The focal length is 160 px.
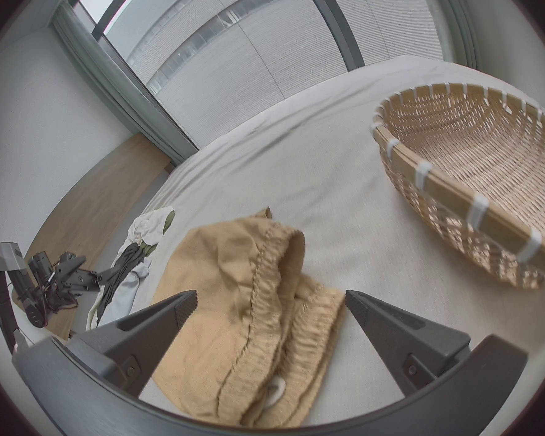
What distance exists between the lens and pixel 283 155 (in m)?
0.336

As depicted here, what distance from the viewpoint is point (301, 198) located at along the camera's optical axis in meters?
0.224

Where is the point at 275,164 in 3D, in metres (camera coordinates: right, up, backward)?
(0.006, 0.115, -0.333)

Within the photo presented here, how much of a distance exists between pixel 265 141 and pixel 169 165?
1.207 meters

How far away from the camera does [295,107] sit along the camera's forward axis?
22.16 inches

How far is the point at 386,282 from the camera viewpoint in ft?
0.354

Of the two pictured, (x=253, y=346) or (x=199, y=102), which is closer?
(x=253, y=346)

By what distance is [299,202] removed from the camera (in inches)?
8.74

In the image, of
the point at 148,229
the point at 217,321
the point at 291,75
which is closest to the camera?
the point at 217,321

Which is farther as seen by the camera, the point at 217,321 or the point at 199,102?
the point at 199,102

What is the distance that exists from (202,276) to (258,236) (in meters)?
0.102

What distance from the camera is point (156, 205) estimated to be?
762mm

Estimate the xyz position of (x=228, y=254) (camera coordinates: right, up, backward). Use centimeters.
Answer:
(-4.3, -3.7, -15.5)

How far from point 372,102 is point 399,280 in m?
0.413

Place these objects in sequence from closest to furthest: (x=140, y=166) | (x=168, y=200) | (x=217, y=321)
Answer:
(x=217, y=321) → (x=168, y=200) → (x=140, y=166)

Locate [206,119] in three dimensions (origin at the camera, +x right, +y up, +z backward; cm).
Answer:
(-52.5, 77.9, -108.4)

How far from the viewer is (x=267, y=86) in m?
0.901

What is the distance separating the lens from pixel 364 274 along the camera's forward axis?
122mm

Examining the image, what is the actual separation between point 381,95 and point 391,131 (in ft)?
0.995

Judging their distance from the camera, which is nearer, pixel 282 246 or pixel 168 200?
pixel 282 246

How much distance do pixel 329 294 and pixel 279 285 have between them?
4.1 cm

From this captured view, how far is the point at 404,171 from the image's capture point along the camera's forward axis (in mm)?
84

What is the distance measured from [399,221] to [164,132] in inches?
58.51
